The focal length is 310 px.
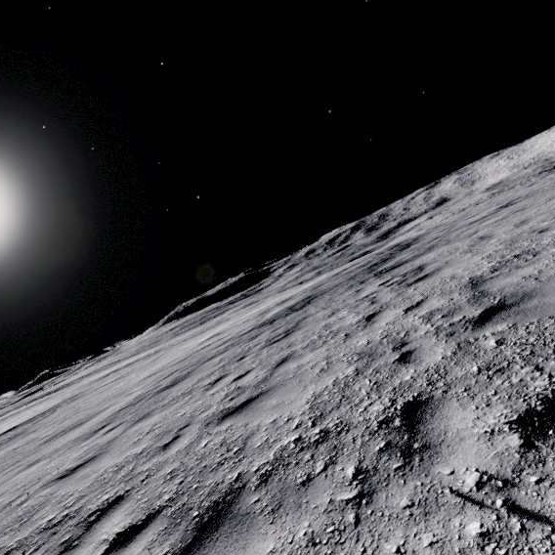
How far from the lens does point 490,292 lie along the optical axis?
17.3ft

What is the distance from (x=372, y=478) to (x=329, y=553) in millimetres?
676

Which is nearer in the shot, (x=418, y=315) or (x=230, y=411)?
(x=230, y=411)

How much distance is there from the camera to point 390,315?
6.57 meters

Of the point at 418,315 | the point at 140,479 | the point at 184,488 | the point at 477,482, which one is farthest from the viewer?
the point at 418,315

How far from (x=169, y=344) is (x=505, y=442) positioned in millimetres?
31854

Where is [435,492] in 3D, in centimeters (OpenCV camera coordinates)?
(111, 152, 216)

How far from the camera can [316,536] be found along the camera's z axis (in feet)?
7.30

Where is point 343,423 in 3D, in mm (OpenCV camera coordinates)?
(741, 1663, 3472)

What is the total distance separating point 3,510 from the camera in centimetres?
581

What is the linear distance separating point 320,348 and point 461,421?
3933mm

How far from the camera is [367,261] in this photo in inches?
817

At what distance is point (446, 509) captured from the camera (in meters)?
2.01

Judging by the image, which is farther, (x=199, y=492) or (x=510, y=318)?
(x=510, y=318)

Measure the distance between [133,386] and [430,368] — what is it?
46.5 ft

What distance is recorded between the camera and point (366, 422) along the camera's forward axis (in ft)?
10.8

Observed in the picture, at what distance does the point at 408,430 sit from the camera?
289cm

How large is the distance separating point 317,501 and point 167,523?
1.75 m

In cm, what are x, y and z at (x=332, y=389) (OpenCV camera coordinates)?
(78, 161, 441)

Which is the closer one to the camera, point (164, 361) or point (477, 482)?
point (477, 482)

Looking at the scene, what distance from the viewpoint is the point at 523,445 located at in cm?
223

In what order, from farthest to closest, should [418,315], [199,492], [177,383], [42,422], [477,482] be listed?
[42,422] > [177,383] > [418,315] > [199,492] > [477,482]

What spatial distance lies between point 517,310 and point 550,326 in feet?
2.43
